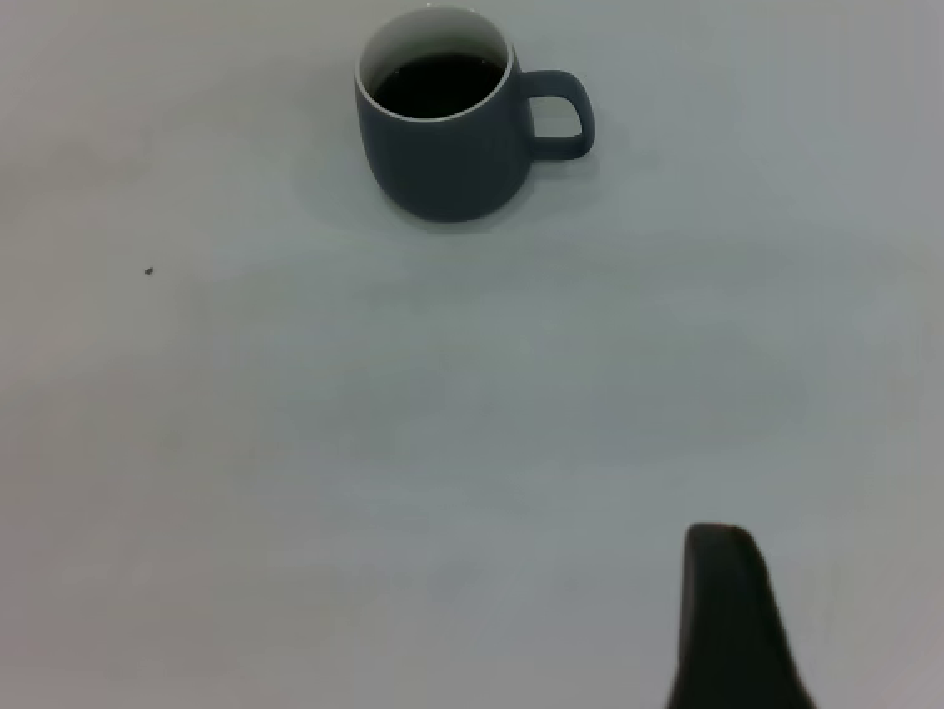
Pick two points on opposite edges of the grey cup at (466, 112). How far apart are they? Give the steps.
Real size ≈ 11.3 cm
Edges: (406, 16), (516, 192)
Apparent size = √((516 - 406)² + (192 - 16)²) = 208 px
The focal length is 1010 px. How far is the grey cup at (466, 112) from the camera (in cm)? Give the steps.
Depth = focal length · real size / apparent size = 1010 · 11.3 / 208 = 54.9 cm
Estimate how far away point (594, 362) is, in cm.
52.0
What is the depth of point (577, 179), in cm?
57.4
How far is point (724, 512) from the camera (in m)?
0.482
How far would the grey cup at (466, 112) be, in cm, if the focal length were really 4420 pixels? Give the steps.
Depth = focal length · real size / apparent size = 4420 · 11.3 / 208 = 240.1 cm
